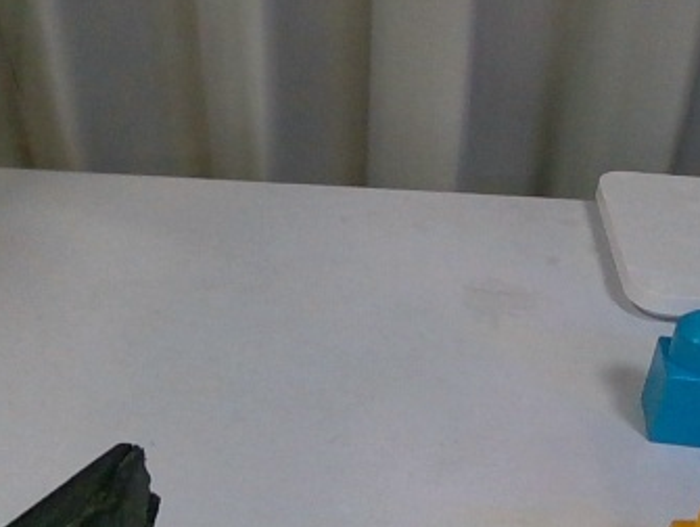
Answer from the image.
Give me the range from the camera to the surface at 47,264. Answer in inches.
The surface at 47,264 sits about 21 in away.

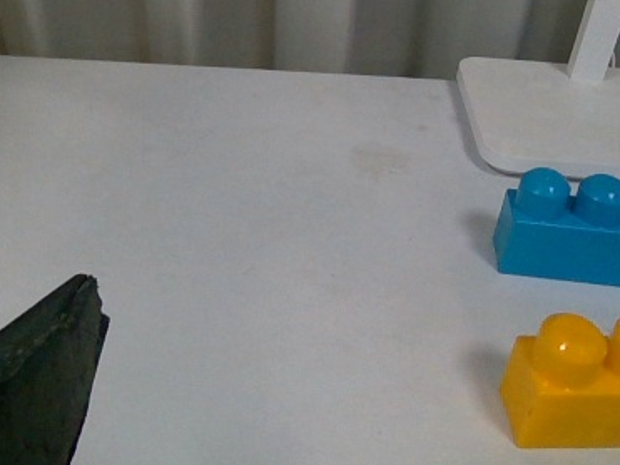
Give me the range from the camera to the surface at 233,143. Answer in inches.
The surface at 233,143 sits about 20 in away.

